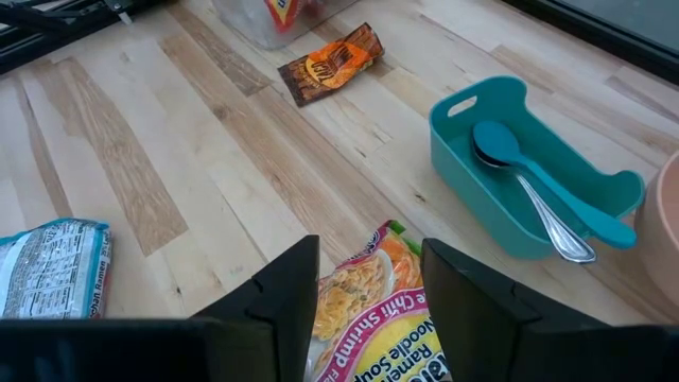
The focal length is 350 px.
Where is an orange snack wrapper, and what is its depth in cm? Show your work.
Pixel: (331, 64)
Endpoints: (288, 89), (379, 41)
Size in the image = √((379 − 288)² + (89 − 41)²) = 103 px
True size ≈ 12.1 cm
Depth = focal length × true size / size in the image = 350 × 12.1 / 103 = 41.1 cm
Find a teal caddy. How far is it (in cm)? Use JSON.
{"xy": [483, 206], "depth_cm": 27.7}
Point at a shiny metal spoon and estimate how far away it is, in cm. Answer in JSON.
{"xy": [557, 229], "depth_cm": 23.7}
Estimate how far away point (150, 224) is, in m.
0.34
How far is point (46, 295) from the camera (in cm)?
26.6
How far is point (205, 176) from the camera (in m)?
0.36
